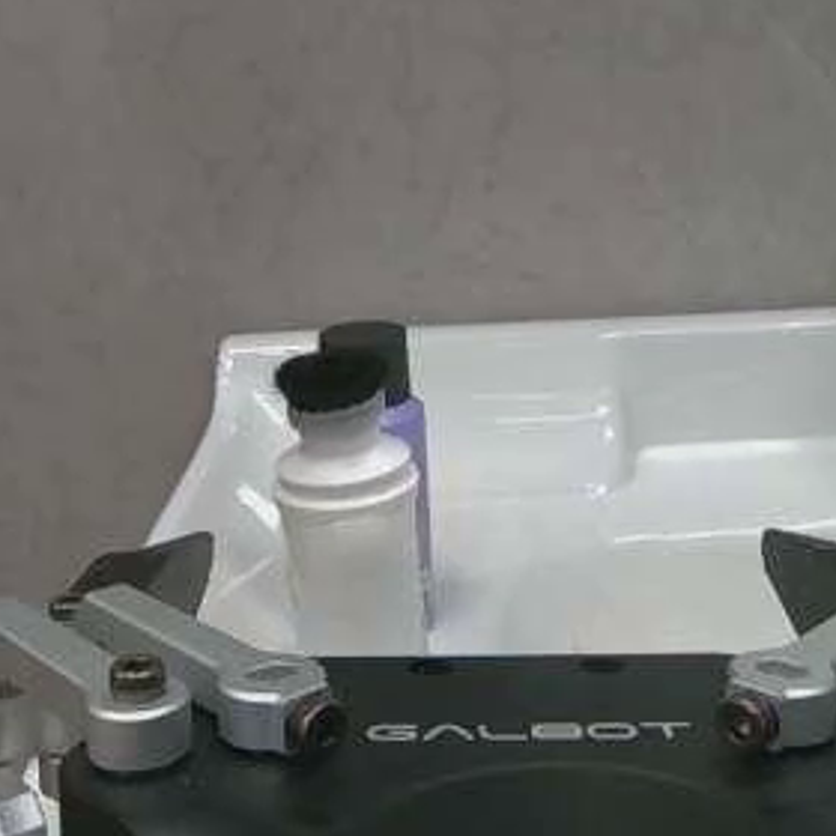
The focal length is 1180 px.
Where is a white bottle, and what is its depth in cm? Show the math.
Position in the image: (347, 479)
Edges: (279, 506), (416, 499)
Size in the image = √((416 - 279)² + (506 - 499)²) = 137 px
Physical size ≈ 3.7 cm
Distance from the camera = focal length × physical size / size in the image = 1180 × 3.7 / 137 = 31.9 cm
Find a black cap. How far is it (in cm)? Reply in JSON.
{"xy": [326, 380], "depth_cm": 31.4}
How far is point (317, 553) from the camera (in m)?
0.31
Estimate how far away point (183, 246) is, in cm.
64.2
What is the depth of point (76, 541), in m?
0.68
